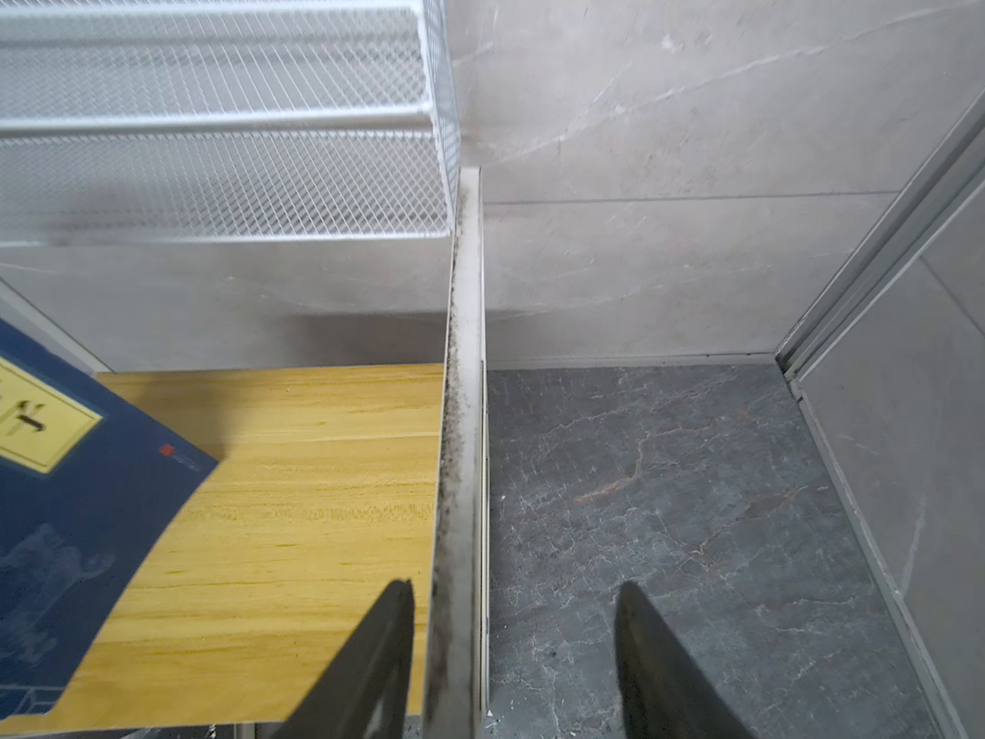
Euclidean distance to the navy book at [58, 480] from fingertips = 24 cm
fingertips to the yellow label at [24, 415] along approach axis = 9 cm
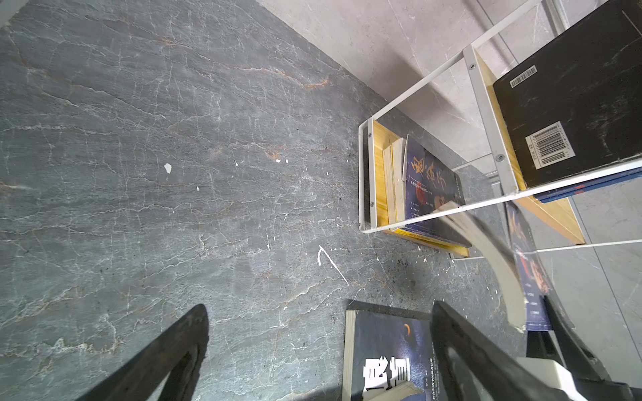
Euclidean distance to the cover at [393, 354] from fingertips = 28 cm
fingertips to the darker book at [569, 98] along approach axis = 17 cm
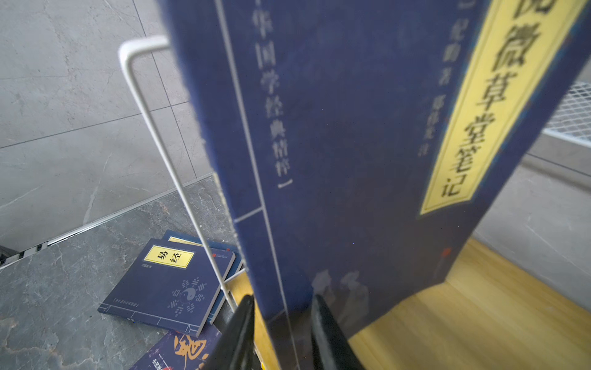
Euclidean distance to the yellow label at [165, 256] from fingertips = 38 cm
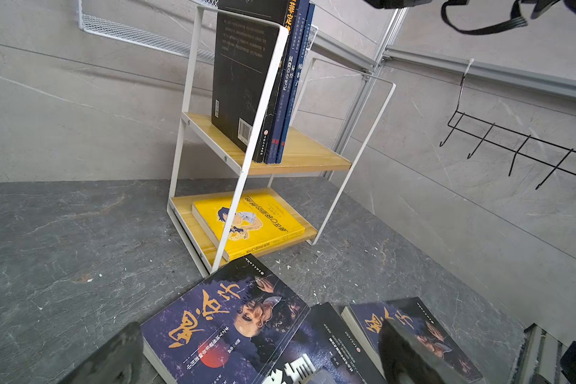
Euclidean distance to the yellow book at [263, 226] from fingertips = 40 cm
